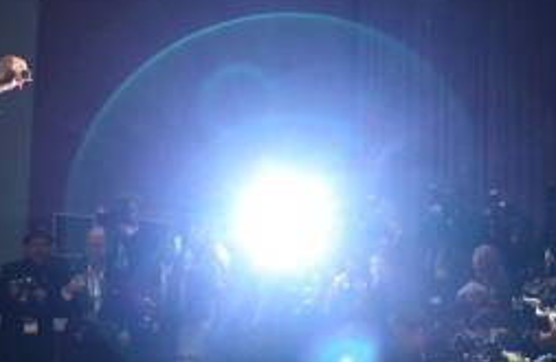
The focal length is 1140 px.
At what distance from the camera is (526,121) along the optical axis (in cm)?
1015

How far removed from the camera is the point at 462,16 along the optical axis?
32.7 feet

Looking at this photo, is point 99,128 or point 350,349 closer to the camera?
point 350,349

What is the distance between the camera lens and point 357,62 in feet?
31.3

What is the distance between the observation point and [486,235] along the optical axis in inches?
283

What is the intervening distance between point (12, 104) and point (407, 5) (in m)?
3.35

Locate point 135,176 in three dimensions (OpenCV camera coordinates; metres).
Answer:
(-1.09, -0.03, 8.88)

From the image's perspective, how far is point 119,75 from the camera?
897cm

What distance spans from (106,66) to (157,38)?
0.45 meters

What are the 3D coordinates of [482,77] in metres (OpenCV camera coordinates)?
(1.80, -0.91, 10.03)

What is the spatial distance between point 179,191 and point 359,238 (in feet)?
7.08

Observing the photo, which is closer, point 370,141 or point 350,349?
point 350,349

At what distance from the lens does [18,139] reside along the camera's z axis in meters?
8.78

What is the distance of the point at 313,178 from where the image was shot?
927cm

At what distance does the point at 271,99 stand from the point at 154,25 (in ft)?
3.50

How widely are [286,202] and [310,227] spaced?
27 cm

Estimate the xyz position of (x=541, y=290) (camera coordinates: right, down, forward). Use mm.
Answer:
(1114, 461, 4735)

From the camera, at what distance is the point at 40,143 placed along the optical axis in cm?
881

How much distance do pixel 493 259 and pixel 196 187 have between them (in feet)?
11.7

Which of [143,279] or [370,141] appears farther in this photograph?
[370,141]

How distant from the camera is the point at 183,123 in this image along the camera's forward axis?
901 cm
